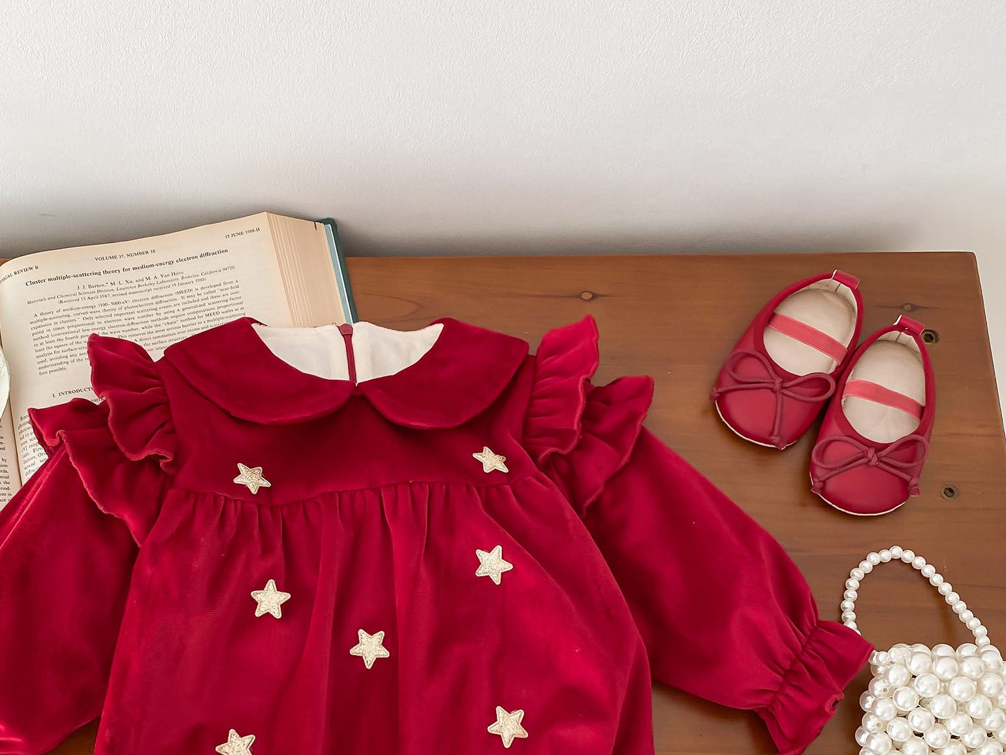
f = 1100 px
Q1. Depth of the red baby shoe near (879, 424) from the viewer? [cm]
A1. The depth is 67.9 centimeters.

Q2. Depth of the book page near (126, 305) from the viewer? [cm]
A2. The depth is 72.3 centimeters.

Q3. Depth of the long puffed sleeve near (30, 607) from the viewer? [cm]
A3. The depth is 60.7 centimeters.

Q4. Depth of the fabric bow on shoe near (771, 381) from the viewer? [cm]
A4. The depth is 68.7 centimeters.

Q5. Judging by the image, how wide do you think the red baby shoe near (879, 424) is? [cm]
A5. Maybe 6.3 centimeters.

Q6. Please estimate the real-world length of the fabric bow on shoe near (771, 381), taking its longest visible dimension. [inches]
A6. It's 2.7 inches long.

